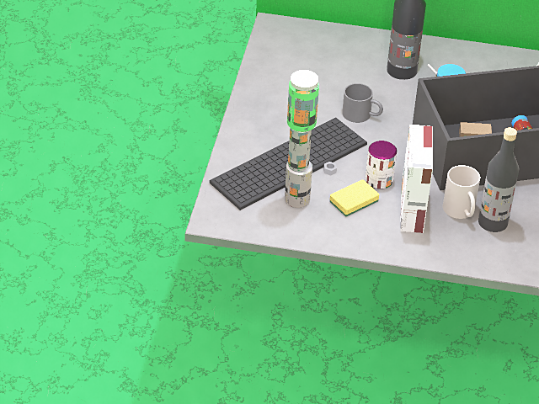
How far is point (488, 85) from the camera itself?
387.4cm

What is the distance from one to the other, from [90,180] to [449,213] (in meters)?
1.444

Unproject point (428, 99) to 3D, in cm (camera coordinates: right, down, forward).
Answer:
(41.5, -26.8, 375.3)

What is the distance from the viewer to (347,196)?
144.83 inches

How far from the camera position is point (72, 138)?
189.68 inches

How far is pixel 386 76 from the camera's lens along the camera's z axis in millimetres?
4098

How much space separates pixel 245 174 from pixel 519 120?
2.534ft

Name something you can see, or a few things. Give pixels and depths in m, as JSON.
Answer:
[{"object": "bottle", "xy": [499, 186], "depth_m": 3.533}, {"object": "mug", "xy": [461, 192], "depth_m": 3.609}]

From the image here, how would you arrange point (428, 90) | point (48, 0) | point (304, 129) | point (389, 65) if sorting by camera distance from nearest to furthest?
point (304, 129)
point (428, 90)
point (389, 65)
point (48, 0)

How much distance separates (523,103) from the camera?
394.6 centimetres

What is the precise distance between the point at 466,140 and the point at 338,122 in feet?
1.360

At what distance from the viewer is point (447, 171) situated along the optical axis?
370.5cm

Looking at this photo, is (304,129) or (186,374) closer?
(304,129)

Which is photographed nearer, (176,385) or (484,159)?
(484,159)

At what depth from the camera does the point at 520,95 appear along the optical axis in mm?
3924

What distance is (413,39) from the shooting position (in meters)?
3.995

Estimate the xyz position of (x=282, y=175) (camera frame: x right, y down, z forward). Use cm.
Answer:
(3.4, -6.9, 374.6)

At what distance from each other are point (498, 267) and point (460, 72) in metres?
0.628
